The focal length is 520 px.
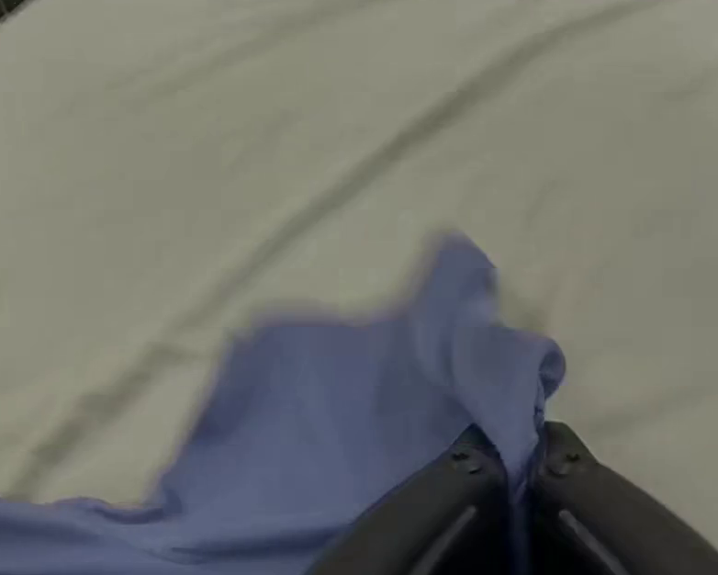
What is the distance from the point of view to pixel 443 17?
47.0 cm

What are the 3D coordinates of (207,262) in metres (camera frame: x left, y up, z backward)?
(0.095, 0.013, -0.323)

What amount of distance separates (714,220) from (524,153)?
0.447ft

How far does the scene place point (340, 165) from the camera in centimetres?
35.5

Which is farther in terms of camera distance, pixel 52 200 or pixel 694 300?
pixel 52 200

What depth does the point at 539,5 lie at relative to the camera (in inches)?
18.38

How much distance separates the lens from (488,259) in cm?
28.7

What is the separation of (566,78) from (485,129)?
100 millimetres

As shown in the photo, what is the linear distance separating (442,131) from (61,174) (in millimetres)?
329

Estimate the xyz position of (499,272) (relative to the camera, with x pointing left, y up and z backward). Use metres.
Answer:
(-0.076, 0.008, -0.280)

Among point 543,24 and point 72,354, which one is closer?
point 72,354

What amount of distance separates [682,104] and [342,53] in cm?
30.5

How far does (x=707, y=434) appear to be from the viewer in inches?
7.96

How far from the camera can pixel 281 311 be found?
292 mm

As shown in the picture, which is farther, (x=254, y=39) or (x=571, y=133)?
(x=254, y=39)

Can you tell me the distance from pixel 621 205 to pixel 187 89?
0.390 meters

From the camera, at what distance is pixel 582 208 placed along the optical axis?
296 mm

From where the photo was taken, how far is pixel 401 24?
0.473 m

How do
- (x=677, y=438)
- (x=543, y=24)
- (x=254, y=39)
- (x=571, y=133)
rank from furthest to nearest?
(x=254, y=39) → (x=543, y=24) → (x=571, y=133) → (x=677, y=438)

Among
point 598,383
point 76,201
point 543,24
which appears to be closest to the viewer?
point 598,383

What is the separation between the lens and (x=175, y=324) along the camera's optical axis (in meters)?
0.299

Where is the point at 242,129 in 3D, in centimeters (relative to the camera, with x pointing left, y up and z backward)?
(9.6, 12.0, -40.2)

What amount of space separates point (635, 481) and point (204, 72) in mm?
482
